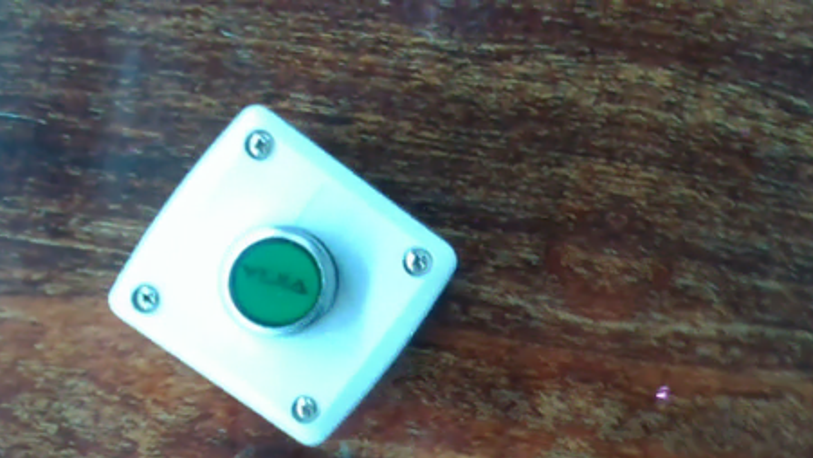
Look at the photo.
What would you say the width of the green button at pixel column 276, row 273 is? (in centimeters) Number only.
2.3
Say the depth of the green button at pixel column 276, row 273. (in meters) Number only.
0.210
